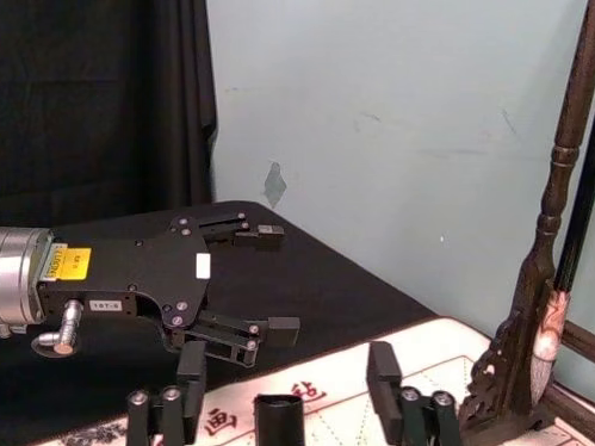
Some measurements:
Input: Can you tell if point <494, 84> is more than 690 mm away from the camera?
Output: no
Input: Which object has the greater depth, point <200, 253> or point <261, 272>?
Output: point <261, 272>
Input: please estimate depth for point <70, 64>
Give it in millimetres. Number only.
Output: 790
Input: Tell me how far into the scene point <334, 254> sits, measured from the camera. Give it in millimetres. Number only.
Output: 617
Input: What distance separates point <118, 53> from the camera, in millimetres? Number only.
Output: 832
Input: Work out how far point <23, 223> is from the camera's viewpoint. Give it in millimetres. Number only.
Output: 820
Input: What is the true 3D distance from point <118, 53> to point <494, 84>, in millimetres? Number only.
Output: 680
